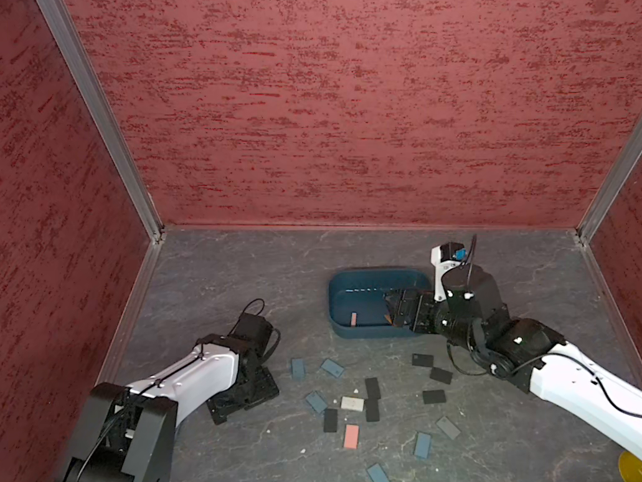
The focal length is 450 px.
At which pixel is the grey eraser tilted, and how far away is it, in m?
(443, 423), 0.891 m
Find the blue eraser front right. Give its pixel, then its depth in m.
(423, 441), 0.866 m
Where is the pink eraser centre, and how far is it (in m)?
(352, 431), 0.881 m
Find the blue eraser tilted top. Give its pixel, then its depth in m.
(331, 366), 0.969 m
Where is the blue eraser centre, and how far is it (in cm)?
(316, 403), 91.7 cm
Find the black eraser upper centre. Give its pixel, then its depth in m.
(372, 384), 0.948 m
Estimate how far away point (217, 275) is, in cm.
113.6
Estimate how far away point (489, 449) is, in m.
0.87
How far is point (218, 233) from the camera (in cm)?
122.5
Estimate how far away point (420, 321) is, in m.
0.70
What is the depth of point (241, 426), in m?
0.89
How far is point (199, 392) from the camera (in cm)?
56.7
